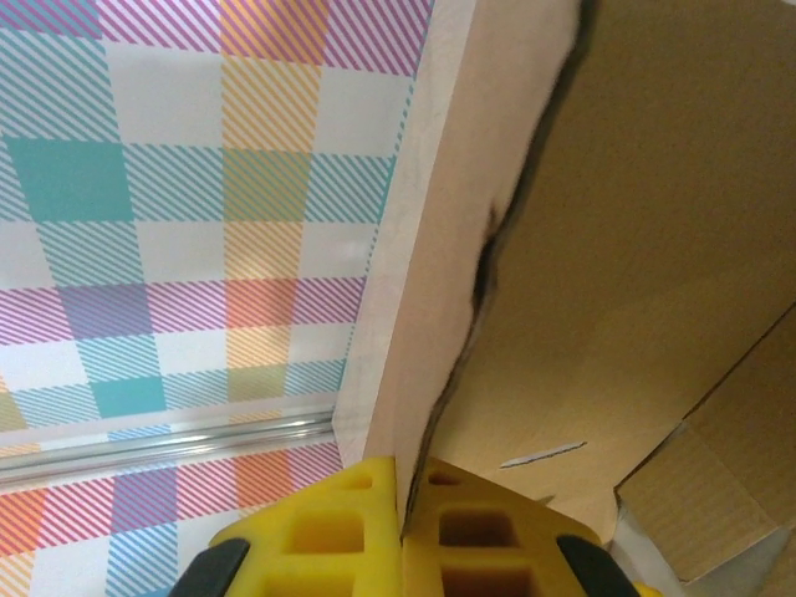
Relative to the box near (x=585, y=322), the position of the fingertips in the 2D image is lower.
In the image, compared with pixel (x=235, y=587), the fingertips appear higher.
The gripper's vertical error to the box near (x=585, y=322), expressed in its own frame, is 0.6 centimetres up.
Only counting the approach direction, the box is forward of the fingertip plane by 5.3 centimetres.
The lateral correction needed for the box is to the right.
